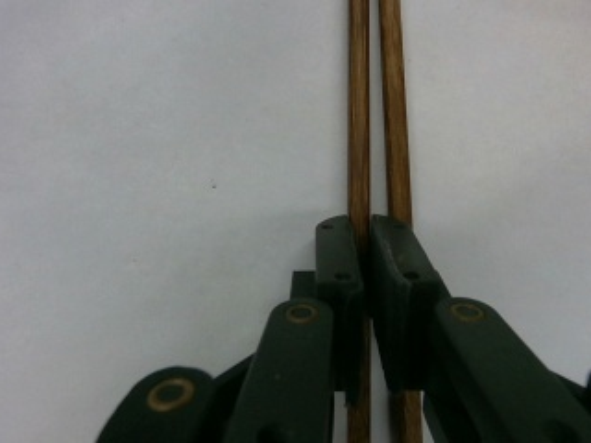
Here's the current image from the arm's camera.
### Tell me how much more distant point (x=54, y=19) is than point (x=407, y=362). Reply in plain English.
The difference in camera distance, point (x=54, y=19) minus point (x=407, y=362), is 0.040 m.

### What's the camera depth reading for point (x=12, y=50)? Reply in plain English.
Point (x=12, y=50) lies at roughly 0.109 m from the camera.

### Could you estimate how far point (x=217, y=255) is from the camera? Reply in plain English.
The range from the camera to point (x=217, y=255) is 0.110 m.

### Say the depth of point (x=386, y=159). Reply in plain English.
Along the camera's viewing axis, point (x=386, y=159) is 0.109 m out.

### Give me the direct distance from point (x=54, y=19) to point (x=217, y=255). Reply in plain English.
Straight-line distance, point (x=54, y=19) to point (x=217, y=255): 0.074 m.

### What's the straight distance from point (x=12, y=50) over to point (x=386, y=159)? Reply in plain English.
Between point (x=12, y=50) and point (x=386, y=159), the distance is 0.102 m.

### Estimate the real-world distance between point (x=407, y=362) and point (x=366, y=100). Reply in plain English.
The distance of point (x=407, y=362) from point (x=366, y=100) is about 0.069 m.

